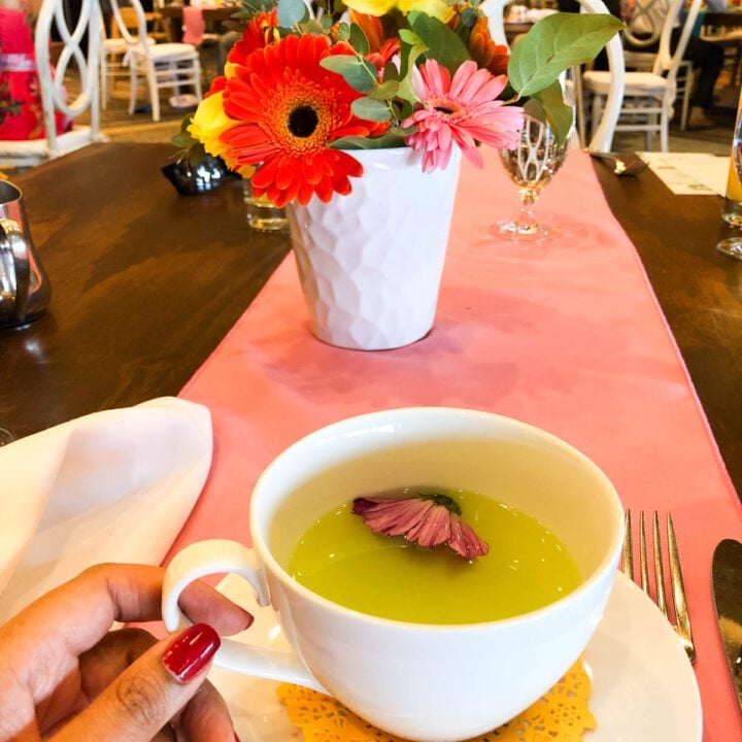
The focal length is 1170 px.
The depth at the green tea in cup is 36 centimetres.
The actual length of the green tea in cup is close to 9 centimetres.
From the viewpoint of this photo, the white ceramic cup rim is 30 centimetres away.
Lengthwise, the white ceramic cup rim comes in at around 10 centimetres.
The range from the camera to the gold fork is 38 centimetres.
